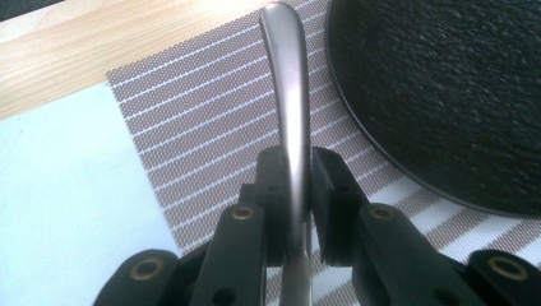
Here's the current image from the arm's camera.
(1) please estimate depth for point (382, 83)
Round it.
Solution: Roughly 17 centimeters.
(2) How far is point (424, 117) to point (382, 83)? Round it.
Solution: Roughly 3 centimeters.
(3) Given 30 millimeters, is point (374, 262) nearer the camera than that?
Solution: No.
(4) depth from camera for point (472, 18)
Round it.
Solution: Roughly 19 centimeters.
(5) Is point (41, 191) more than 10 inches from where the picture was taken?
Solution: No.
